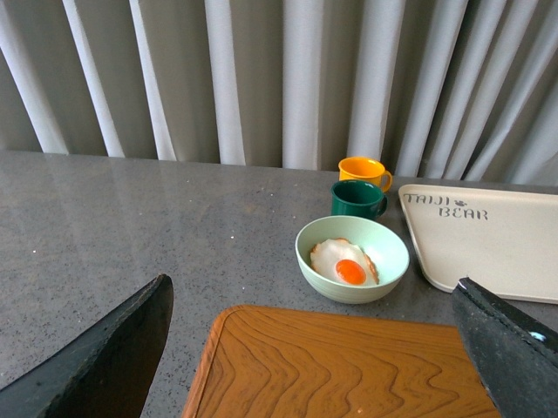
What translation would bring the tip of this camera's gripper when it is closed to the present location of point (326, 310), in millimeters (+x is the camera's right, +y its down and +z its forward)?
(45, 87, 290)

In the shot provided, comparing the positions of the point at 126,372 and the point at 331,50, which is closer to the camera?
the point at 126,372

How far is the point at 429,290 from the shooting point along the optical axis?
424mm

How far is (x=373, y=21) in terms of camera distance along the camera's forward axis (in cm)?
53.6

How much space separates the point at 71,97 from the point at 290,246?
1.864 feet

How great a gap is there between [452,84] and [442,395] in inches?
20.19

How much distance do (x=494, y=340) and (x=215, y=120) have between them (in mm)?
688

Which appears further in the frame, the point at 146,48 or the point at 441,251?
the point at 146,48

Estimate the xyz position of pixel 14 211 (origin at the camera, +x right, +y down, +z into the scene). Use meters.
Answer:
(-0.432, -0.005, 0.563)

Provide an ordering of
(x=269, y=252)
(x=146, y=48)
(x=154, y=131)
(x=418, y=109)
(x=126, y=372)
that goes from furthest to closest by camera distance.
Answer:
(x=154, y=131) → (x=418, y=109) → (x=146, y=48) → (x=269, y=252) → (x=126, y=372)

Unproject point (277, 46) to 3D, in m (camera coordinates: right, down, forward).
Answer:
(-0.002, -0.293, 0.606)

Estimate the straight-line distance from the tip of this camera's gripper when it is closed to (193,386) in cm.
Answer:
25.5

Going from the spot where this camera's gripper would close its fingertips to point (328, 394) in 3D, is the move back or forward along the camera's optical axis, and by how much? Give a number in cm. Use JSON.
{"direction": "forward", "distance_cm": 19.8}

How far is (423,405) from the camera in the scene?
0.293 meters

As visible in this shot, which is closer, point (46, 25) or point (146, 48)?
point (146, 48)

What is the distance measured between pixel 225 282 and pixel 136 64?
18.86 inches

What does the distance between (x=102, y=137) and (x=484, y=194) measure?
778mm

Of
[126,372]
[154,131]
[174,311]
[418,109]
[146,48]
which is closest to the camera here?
[126,372]

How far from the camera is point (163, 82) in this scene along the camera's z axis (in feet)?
2.026

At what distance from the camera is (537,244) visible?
0.505 meters

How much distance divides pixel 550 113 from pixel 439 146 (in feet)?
0.601

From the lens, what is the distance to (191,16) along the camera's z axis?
593mm

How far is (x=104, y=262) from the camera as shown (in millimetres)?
458

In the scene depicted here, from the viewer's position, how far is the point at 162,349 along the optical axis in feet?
0.305

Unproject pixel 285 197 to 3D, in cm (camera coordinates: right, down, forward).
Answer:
(1.2, -3.0, 61.0)

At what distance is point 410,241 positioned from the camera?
50.9 centimetres

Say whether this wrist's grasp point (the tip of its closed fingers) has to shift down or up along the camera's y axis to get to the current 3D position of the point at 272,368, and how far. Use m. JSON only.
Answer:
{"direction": "down", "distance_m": 0.121}
